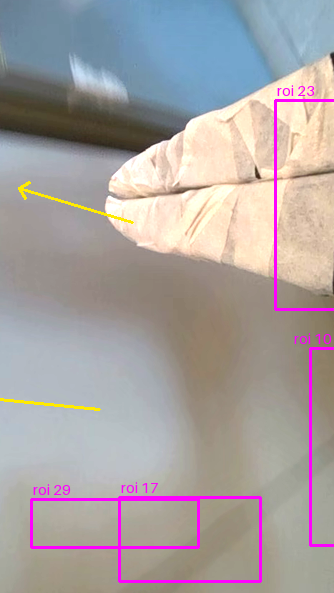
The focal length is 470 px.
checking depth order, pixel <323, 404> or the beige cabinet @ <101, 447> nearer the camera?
The beige cabinet @ <101, 447>.

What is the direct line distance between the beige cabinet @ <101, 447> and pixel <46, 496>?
I get 0.077 m.

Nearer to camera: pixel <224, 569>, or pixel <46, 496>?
Going with pixel <46, 496>.

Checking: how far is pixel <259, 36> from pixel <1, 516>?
Straight line: 1.157 m.

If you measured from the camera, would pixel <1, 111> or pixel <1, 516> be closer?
I'd say pixel <1, 516>.

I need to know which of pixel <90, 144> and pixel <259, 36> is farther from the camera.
It's pixel <259, 36>.

